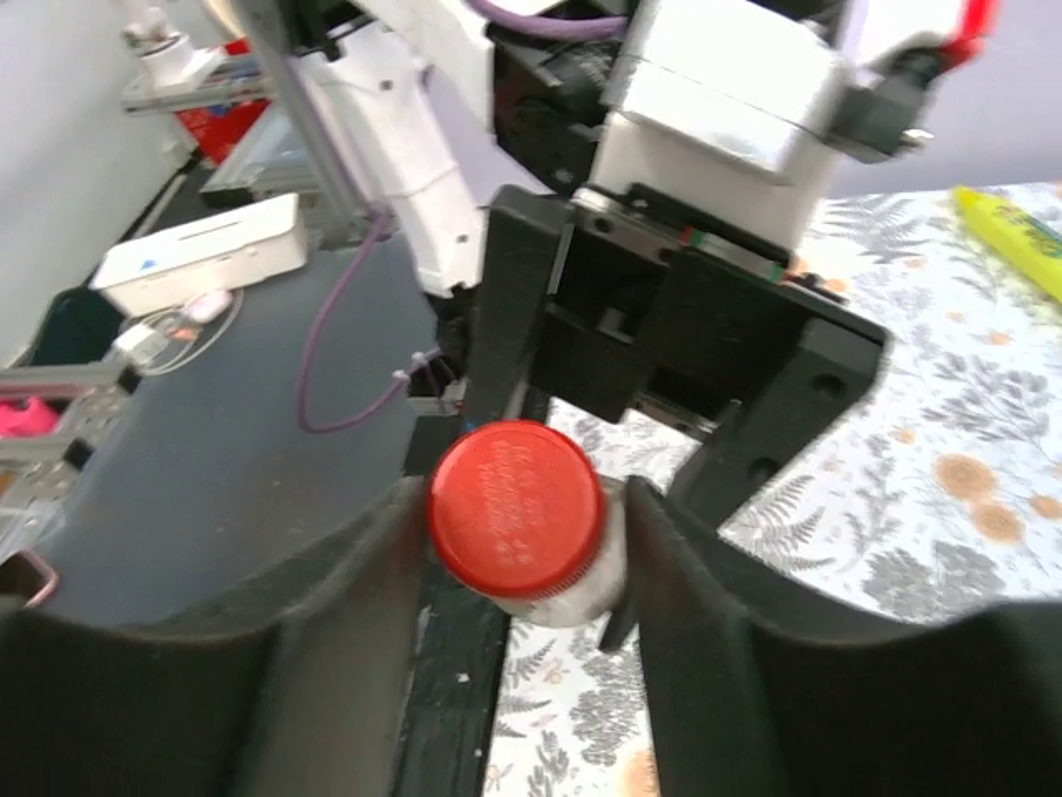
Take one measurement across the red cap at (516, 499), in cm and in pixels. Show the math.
Physical span ≈ 3.9 cm
Opposite edges: (516, 420), (516, 598)
Apparent span = 598 − 420 = 178 px
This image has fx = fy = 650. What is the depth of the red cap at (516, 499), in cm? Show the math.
Depth = focal length × physical span / apparent span = 650 × 3.9 / 178 = 14.2 cm
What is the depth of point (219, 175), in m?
1.025
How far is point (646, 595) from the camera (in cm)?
12.3
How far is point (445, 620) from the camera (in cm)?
50.6
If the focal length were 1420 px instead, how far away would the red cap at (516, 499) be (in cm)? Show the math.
Depth = focal length × physical span / apparent span = 1420 × 3.9 / 178 = 31.1 cm
